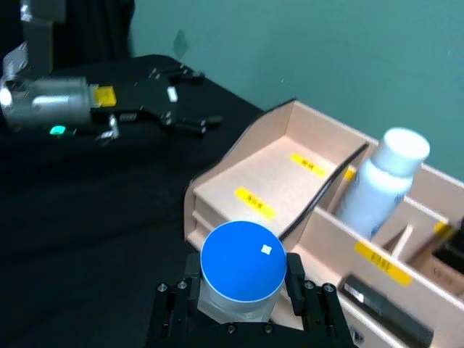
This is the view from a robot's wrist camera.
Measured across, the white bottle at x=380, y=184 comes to 4.1 cm.
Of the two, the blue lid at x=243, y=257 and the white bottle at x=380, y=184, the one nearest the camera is the blue lid.
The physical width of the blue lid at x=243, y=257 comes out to 4.5 cm.
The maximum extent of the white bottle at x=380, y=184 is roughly 10.0 cm.
